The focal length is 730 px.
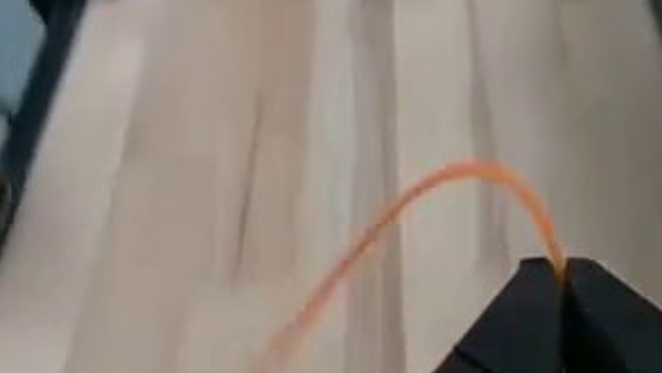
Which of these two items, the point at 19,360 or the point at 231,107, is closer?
the point at 19,360

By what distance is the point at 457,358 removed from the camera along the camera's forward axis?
0.238 ft

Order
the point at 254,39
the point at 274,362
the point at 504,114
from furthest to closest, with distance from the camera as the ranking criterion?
the point at 254,39 > the point at 504,114 > the point at 274,362

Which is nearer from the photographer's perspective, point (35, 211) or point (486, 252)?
point (486, 252)

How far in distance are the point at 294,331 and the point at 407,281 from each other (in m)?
0.053

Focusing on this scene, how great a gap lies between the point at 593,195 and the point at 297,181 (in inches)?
5.83

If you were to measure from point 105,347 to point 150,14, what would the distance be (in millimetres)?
226

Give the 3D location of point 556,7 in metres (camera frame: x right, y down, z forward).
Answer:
(0.134, -0.106, 0.416)

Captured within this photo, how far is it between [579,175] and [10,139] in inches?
12.18

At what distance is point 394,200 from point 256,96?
0.111 meters

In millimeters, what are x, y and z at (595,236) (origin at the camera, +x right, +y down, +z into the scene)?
(122, 23, 323)

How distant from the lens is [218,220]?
378 millimetres

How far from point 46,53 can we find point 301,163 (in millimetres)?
197

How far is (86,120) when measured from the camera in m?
0.441

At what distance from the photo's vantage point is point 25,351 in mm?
358

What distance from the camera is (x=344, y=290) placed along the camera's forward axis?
0.338 meters

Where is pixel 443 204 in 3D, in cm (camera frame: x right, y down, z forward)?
(5.5, 0.9, 35.3)

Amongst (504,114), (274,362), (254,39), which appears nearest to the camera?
(274,362)

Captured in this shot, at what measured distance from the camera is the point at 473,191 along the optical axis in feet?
1.159

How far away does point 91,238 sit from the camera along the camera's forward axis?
0.389 m

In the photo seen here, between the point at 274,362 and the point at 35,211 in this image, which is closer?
the point at 274,362

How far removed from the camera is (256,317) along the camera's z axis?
34.1 cm

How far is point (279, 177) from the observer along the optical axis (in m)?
0.385
